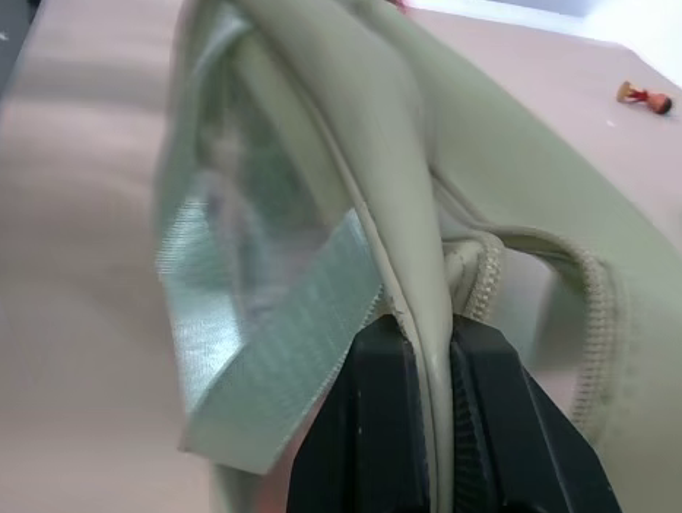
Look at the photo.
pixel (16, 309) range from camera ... 26.7 centimeters
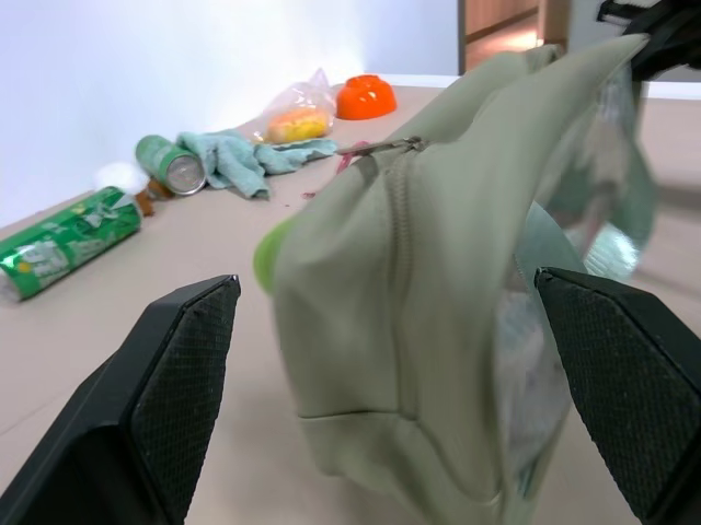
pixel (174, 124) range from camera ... 69.0 centimeters
